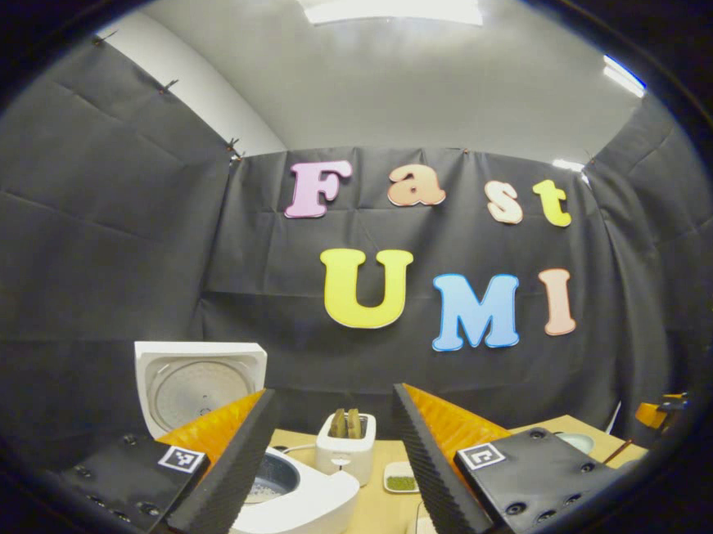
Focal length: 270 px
Camera distance of the spot at pixel (399, 156)?
Answer: 122 cm
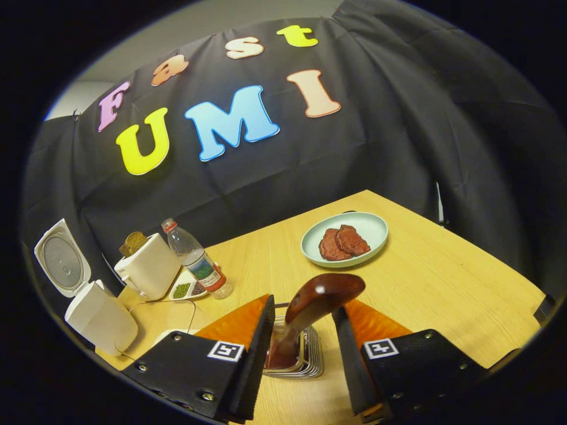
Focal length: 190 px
Camera distance of the spot at pixel (396, 141)?
Answer: 59 cm
